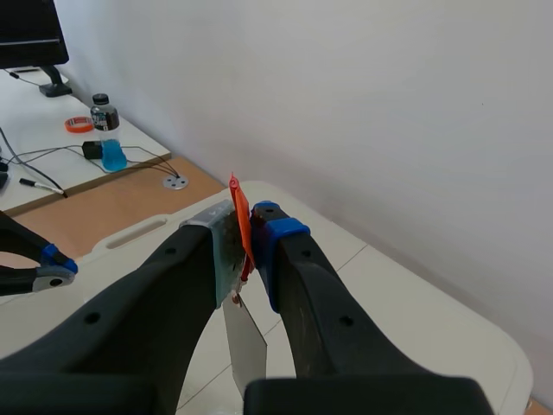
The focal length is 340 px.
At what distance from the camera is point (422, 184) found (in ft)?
2.004

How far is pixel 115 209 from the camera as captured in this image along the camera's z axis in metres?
0.906

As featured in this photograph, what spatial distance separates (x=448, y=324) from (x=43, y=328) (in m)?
0.525

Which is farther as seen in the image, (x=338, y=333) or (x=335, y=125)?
(x=335, y=125)

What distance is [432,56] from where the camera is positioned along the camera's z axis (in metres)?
0.514

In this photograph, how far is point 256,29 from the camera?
0.715 meters

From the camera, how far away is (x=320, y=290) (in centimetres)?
7.4

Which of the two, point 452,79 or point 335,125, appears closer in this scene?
point 452,79

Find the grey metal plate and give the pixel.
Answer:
(247,341)

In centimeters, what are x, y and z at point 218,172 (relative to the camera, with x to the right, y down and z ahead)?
(-19.4, -10.2, 104.1)

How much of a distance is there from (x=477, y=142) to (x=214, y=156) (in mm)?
712

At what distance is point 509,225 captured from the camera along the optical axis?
1.760 feet

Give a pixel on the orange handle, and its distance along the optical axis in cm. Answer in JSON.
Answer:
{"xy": [239, 217], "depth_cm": 11.8}

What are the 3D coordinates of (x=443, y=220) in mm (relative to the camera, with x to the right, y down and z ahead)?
(295, 26, 612)

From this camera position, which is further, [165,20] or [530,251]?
[165,20]

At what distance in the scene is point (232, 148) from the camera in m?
0.945

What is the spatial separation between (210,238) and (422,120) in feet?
1.808

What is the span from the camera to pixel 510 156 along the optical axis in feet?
1.633

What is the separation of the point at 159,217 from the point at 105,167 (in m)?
0.559
